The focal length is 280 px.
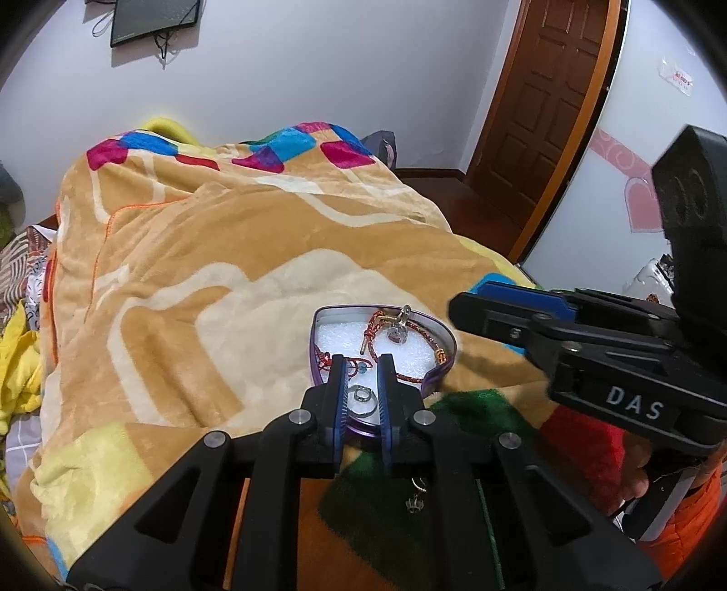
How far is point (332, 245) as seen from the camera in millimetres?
271

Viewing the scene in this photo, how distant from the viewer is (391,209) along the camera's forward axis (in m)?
0.512

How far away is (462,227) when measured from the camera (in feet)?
5.152

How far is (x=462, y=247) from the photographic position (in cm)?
31.8

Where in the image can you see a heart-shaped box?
[448,336]

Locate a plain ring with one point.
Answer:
[363, 394]

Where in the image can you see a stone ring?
(399, 329)

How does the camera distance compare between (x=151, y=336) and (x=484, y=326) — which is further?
(x=151, y=336)

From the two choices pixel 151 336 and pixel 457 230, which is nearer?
pixel 151 336

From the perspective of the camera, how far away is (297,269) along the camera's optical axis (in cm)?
24.6

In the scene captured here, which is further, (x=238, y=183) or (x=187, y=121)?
(x=187, y=121)

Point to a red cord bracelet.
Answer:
(376,328)

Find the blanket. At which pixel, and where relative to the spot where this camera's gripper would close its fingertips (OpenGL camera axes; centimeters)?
[226,272], offset (-12.0, 5.3, -9.3)

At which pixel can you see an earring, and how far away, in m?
(416, 498), 0.130 m

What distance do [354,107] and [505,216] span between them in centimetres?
127.6

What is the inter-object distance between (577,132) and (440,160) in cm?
130.2

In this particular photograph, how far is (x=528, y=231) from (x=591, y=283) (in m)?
0.369

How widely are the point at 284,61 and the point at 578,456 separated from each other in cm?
151.8

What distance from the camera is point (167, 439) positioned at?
0.353 feet

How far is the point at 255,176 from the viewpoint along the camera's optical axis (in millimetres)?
515

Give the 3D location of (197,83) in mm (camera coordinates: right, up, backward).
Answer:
(-725, 910, -790)

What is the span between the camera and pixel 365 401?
15.5cm

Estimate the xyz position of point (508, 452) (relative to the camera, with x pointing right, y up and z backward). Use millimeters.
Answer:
(39, -43, -59)
